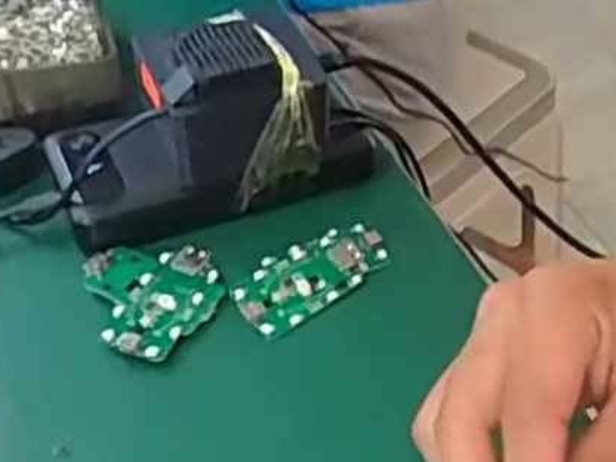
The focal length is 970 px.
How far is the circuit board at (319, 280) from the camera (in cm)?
45.7
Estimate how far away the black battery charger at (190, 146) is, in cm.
46.3
